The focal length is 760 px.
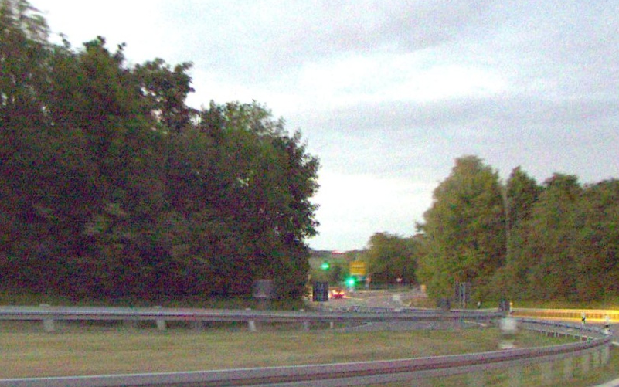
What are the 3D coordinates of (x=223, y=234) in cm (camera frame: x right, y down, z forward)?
(-432, 190, 3825)

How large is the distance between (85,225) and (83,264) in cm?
187

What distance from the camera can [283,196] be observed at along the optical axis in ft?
139

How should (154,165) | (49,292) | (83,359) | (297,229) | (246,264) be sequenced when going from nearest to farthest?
(83,359)
(49,292)
(154,165)
(246,264)
(297,229)

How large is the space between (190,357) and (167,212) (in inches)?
972

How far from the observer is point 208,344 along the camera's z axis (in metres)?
16.0

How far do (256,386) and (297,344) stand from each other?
864 centimetres

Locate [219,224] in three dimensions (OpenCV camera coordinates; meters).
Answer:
(-4.52, 1.41, 38.08)

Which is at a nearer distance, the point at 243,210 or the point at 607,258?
the point at 243,210

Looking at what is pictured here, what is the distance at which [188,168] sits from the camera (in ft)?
136

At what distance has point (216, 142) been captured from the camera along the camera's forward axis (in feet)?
152

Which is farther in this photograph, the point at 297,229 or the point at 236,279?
the point at 297,229

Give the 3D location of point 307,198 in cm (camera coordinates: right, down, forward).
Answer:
(-26, 30, 5165)

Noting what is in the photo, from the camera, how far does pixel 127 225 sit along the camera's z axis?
33.3 m

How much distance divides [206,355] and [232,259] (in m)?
24.4

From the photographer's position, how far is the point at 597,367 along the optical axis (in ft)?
73.3

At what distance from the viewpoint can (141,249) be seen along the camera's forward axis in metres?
32.9

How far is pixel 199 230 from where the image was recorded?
36651 mm

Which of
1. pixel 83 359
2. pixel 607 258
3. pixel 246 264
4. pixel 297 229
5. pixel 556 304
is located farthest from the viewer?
pixel 556 304

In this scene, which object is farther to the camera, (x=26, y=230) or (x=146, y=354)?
(x=26, y=230)

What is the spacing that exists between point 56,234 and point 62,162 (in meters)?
2.96

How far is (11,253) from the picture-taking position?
29.2 meters

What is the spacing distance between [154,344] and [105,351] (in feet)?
5.77
